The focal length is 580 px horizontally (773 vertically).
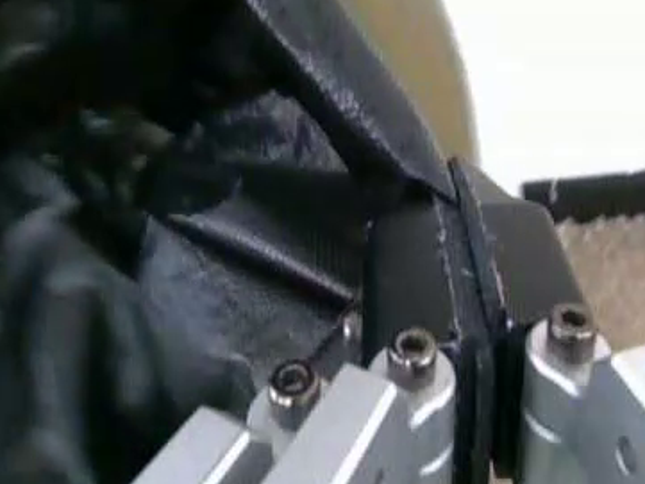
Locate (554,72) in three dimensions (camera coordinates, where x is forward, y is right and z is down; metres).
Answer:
(0.486, 0.202, -0.111)

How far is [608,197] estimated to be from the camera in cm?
57.7

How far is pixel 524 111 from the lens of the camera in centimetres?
52.3

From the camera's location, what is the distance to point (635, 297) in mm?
554

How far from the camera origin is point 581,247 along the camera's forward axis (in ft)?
1.935

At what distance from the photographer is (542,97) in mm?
507

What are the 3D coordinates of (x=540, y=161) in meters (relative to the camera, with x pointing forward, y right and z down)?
(0.565, 0.219, -0.061)

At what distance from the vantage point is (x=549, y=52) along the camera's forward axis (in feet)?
1.549

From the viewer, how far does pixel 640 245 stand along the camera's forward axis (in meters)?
0.574

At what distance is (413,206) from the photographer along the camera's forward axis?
0.122 meters

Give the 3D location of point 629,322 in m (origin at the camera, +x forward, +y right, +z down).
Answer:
(0.546, 0.299, 0.059)

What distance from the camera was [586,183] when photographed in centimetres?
57.0
